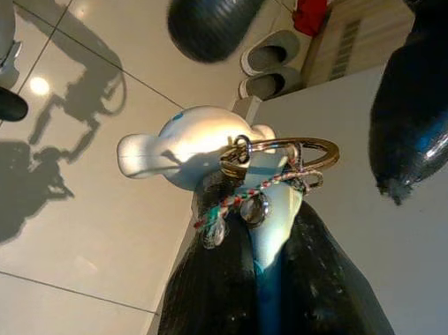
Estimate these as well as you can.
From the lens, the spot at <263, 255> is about 2.7 inches away.
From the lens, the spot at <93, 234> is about 30.5 inches away.
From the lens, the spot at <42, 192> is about 28.6 inches away.
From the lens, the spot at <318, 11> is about 43.2 inches away.
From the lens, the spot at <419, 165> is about 3.6 inches away.
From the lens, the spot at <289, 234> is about 2.8 inches away.
